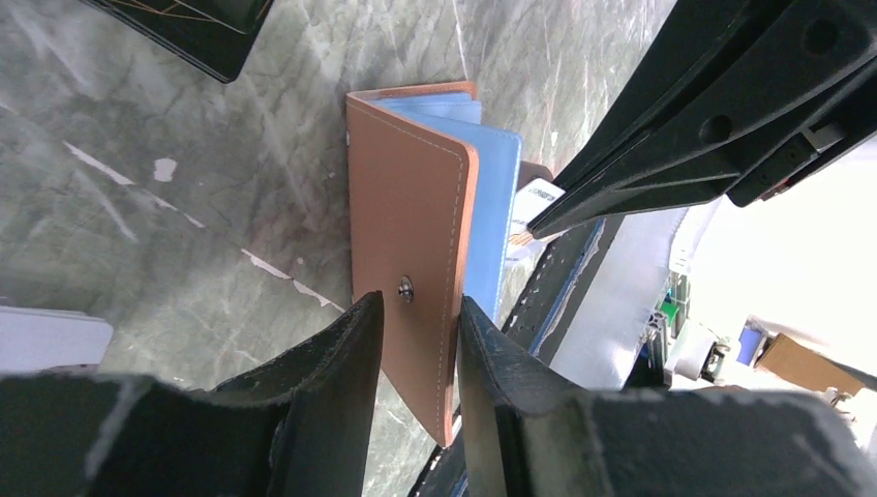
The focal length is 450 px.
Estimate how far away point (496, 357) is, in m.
0.091
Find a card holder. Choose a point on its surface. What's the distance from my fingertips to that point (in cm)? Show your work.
Where the fingertips would meet: at (419, 303), depth ≈ 14.9 cm
Card holder: at (433, 163), depth ≈ 12.5 cm
Forward = object depth - fingertip depth = 12.5 - 14.9 = -2.4 cm
Right of the fingertips ≈ 0.5 cm
Down from the fingertips ≈ -4.2 cm
Distance = √(forward² + right² + down²) = √((-2.4)² + 0.5² + (-4.2)²) = 4.9 cm
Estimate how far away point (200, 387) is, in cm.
16.2
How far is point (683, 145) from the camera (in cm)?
14.3
